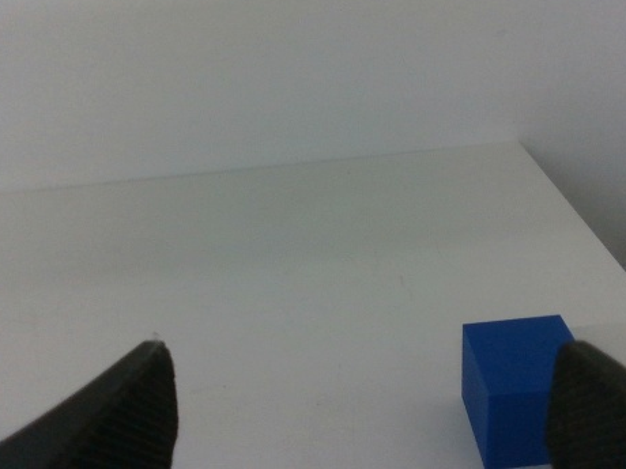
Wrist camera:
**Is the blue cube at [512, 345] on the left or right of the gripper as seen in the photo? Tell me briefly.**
To grasp the blue cube at [512, 345], the jaws have to slide right.

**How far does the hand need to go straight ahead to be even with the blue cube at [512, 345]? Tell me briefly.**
The gripper's remaining advance to be level with the blue cube at [512, 345] is 6.0 inches.

